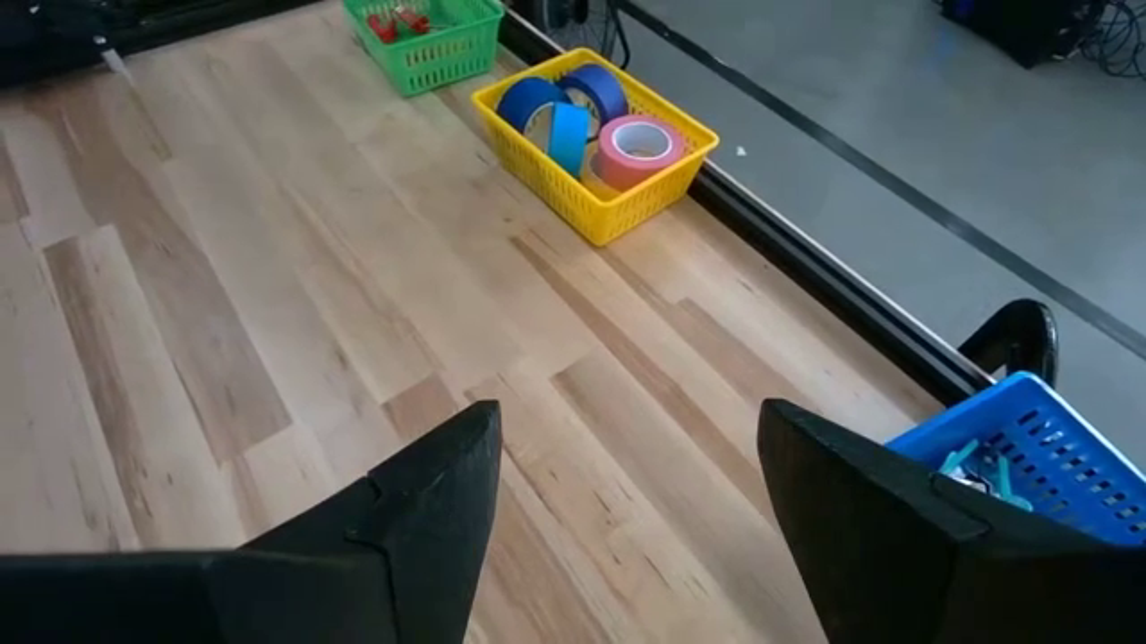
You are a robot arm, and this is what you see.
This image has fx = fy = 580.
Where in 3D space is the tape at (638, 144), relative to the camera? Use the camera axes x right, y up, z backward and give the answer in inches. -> (1.5, 5.1, -16.4)
